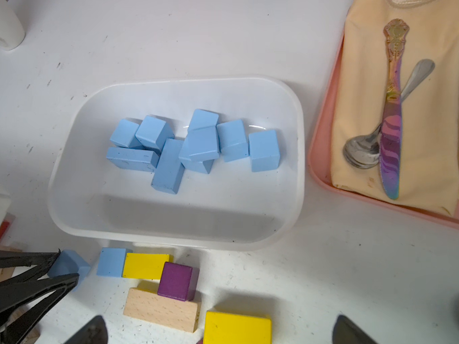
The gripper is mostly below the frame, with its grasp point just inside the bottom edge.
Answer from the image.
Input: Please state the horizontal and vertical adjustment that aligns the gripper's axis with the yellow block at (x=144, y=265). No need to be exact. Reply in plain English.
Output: Move the gripper 81mm to the left and 79mm down.
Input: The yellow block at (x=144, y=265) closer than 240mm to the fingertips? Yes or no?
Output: yes
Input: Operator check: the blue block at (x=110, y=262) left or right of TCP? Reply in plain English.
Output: Should be left.
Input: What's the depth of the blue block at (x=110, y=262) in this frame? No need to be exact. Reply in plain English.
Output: 247mm, roughly.
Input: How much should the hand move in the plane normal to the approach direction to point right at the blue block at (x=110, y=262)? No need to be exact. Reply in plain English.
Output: In the gripper frame, pointing the fingers straight at the blue block at (x=110, y=262) calls for a shift of 121mm to the left and 80mm down.
